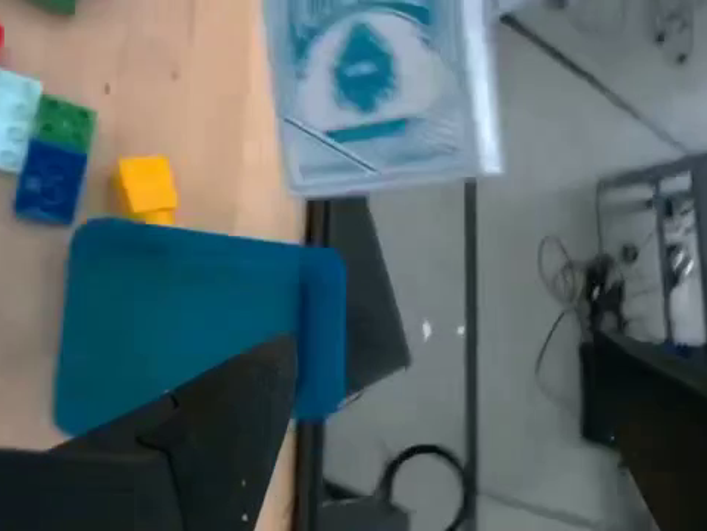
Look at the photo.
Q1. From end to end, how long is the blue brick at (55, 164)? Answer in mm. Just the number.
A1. 47

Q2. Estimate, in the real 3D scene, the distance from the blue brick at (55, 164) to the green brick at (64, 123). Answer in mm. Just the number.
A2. 30

